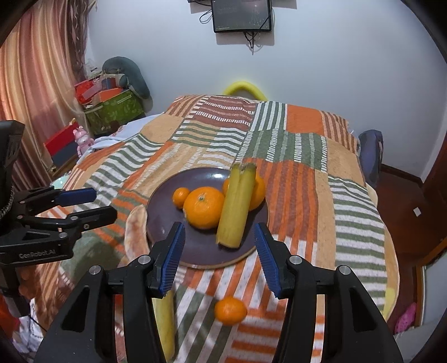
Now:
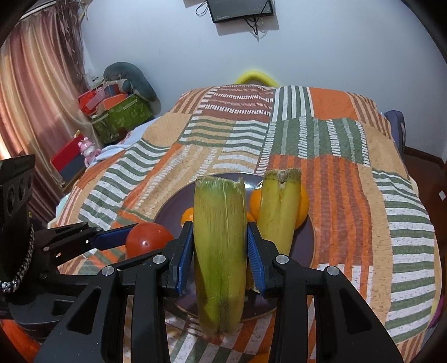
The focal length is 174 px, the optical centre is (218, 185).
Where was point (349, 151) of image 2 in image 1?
[309, 159]
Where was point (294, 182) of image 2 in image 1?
[250, 171]
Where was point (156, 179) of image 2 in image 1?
[152, 168]
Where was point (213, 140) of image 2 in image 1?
[200, 141]
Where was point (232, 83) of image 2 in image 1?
[221, 92]
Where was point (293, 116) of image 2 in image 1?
[268, 128]
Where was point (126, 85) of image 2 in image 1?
[123, 80]
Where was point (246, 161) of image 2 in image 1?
[224, 160]
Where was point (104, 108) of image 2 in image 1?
[100, 100]
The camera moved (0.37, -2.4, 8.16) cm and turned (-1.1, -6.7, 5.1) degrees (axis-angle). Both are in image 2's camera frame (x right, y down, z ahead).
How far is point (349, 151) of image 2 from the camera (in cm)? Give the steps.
Same point in image 1: (309, 159)
Lens distortion: too large to triangulate
Estimated depth ≈ 23.6 cm
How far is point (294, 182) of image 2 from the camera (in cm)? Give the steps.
Same point in image 1: (250, 171)
Lens distortion: too large to triangulate
Estimated depth ≈ 12.1 cm
